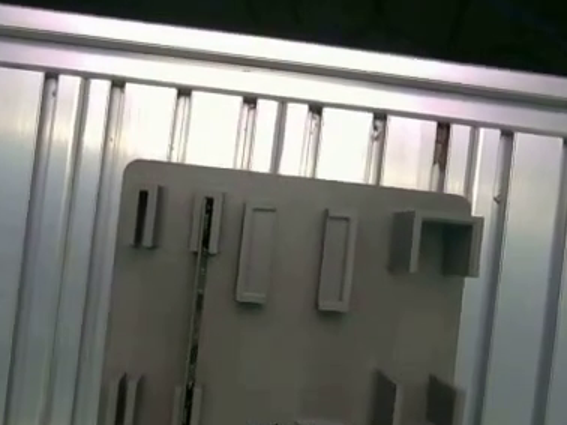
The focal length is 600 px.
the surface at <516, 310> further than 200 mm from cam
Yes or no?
Yes

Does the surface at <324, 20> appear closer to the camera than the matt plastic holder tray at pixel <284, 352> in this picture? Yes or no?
No

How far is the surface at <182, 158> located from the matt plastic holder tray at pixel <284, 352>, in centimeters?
It's about 13.0 cm.

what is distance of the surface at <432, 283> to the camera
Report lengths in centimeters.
It's roughly 35.8 cm from the lens.

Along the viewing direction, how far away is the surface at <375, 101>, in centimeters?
36.5 cm.

